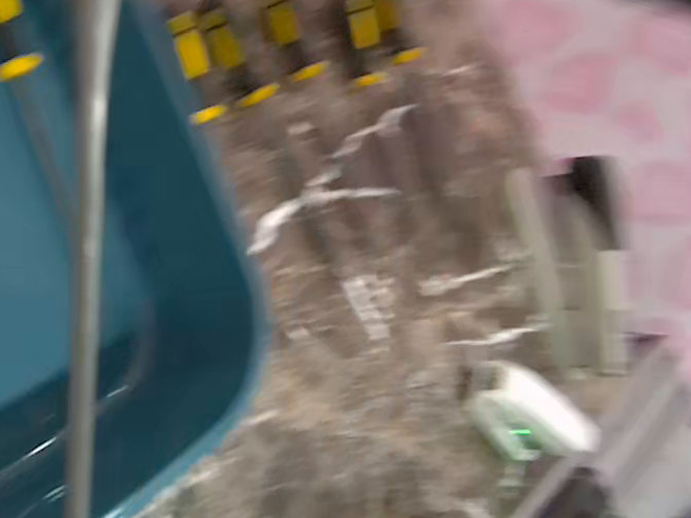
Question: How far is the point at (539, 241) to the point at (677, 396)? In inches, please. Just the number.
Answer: 8.9

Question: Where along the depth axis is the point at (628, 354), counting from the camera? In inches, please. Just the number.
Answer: 28.5

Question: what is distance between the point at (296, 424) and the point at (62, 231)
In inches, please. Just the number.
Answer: 6.4

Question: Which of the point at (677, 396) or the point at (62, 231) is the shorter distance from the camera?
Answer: point at (62, 231)

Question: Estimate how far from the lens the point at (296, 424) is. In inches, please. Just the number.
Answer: 15.1

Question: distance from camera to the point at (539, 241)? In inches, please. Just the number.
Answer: 24.1

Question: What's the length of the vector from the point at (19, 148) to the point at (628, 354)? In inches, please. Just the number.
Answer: 22.9

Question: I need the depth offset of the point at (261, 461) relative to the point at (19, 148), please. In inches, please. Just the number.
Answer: 3.3

